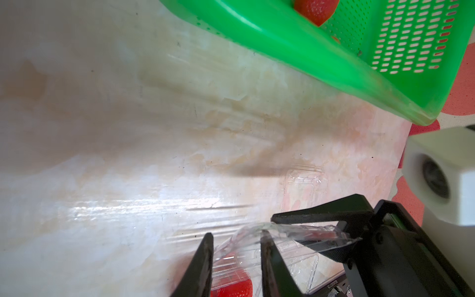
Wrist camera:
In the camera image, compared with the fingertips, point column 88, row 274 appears lower.
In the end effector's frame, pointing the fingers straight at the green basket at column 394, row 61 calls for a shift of 22.3 centimeters to the right and 8.2 centimeters up.
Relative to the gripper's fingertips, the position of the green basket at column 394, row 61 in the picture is higher.
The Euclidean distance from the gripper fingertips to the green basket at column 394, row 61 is 30.7 centimeters.
